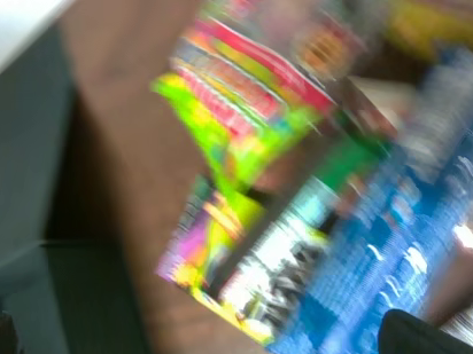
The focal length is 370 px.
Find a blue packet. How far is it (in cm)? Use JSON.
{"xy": [393, 242], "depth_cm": 16.4}
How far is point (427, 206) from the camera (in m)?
0.16
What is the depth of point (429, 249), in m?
0.16
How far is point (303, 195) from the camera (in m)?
0.20
